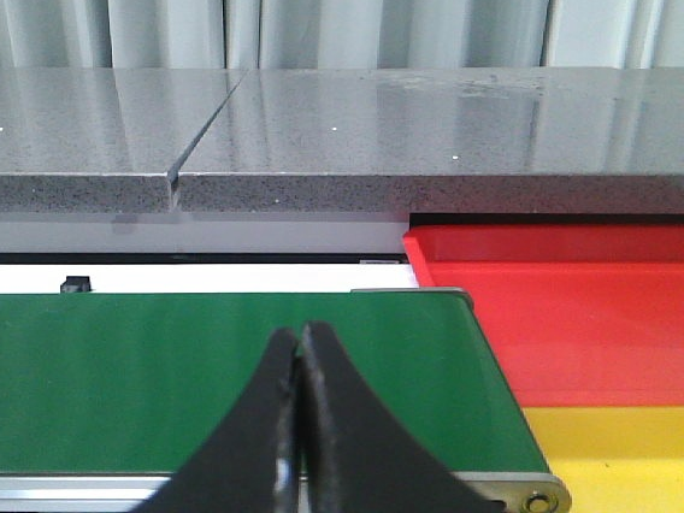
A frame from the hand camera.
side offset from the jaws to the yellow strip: right by 18 cm
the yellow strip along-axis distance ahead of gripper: 18 cm
